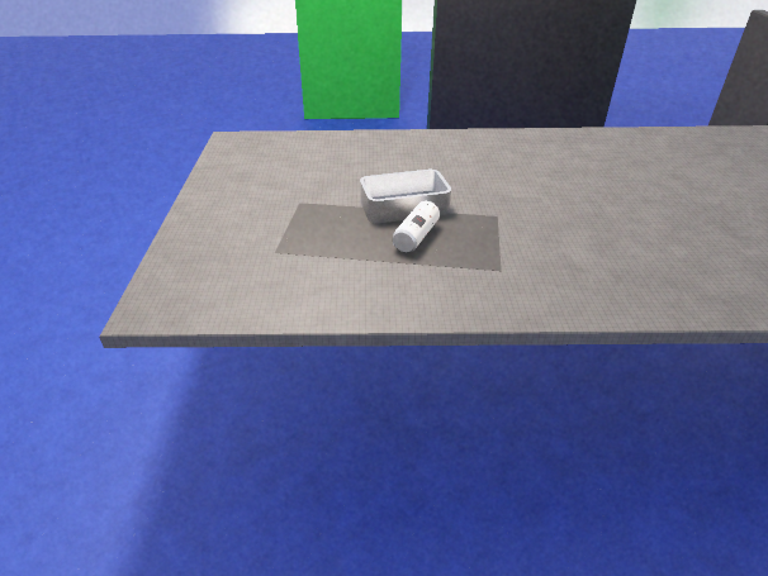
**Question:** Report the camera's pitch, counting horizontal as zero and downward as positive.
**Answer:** 38 deg

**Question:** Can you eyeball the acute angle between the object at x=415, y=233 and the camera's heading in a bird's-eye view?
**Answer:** 25 deg

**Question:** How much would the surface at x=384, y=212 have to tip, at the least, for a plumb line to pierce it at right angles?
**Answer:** 90 deg

